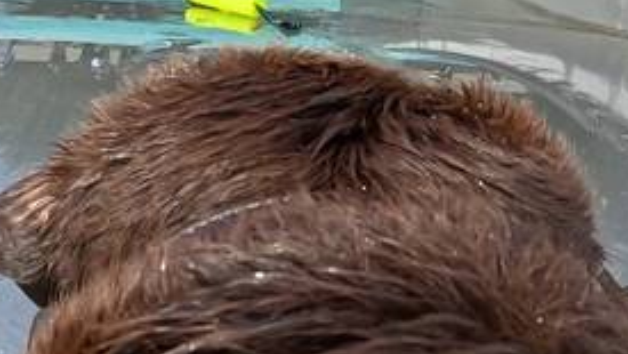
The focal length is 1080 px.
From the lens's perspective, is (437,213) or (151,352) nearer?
(151,352)

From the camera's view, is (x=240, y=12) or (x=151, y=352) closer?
(x=151, y=352)

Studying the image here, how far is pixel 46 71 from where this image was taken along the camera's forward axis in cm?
333

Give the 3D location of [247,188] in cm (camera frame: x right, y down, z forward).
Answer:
(-7, 1, 120)

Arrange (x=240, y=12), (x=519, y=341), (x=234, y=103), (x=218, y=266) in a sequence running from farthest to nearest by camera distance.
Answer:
(x=240, y=12) > (x=234, y=103) > (x=218, y=266) > (x=519, y=341)

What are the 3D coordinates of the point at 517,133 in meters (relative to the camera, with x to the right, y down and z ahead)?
(0.27, -0.06, 1.44)

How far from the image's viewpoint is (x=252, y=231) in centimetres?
93

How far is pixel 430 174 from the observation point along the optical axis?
1206mm

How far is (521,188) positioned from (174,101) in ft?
1.51

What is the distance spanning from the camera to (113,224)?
4.28 ft

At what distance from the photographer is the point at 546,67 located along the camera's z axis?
13.0ft

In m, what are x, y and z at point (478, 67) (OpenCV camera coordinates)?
(0.59, -0.39, 3.84)

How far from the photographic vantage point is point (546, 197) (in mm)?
1320

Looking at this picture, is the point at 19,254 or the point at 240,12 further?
the point at 240,12

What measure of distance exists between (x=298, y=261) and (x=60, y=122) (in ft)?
7.61

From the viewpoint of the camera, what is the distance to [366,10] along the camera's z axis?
15.3ft

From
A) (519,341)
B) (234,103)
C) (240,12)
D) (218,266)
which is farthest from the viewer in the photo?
(240,12)

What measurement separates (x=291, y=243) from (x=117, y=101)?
0.71m

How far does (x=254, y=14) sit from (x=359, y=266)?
11.7 feet

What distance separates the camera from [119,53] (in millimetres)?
3576

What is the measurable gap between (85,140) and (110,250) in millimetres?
254

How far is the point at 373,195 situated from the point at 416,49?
9.71ft

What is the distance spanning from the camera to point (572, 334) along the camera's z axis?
73cm
